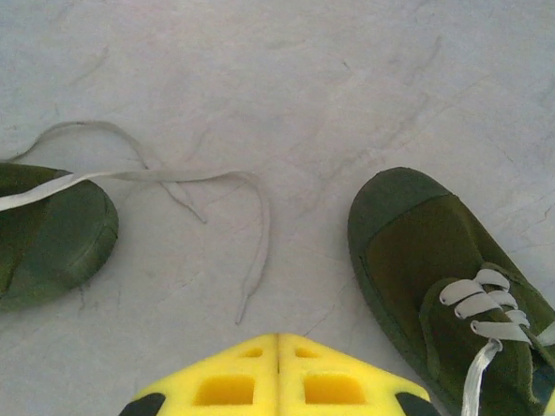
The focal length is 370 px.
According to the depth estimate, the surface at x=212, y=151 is thirty-one centimetres from the camera.
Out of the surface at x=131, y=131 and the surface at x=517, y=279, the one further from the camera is the surface at x=131, y=131.
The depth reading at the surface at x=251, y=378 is seven centimetres.
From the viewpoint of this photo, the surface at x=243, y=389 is seven centimetres away.
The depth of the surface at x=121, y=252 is twenty-six centimetres.
